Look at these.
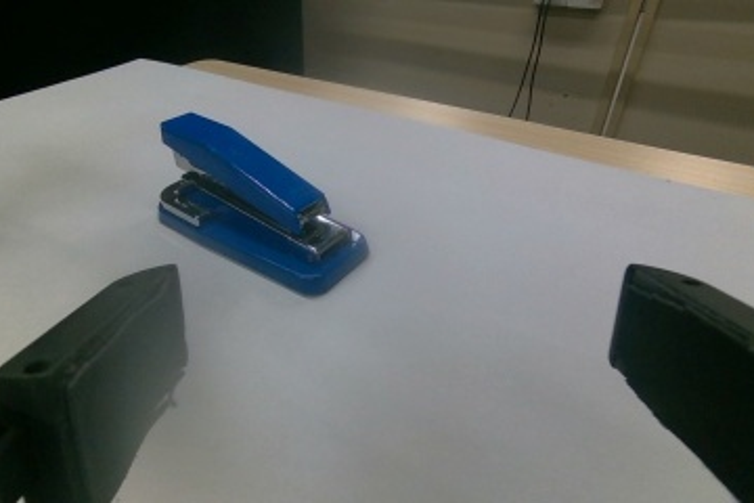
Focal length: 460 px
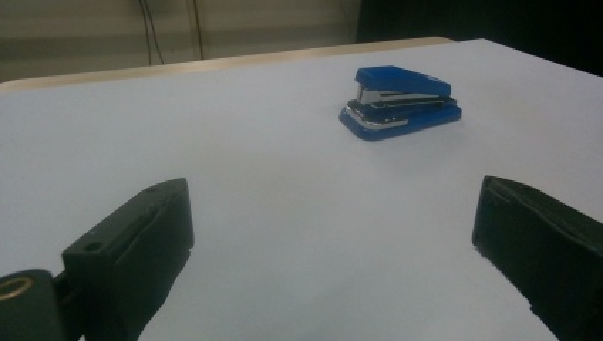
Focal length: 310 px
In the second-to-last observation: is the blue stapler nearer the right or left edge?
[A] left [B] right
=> [A] left
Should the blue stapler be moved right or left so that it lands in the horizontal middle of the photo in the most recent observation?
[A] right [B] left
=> [B] left
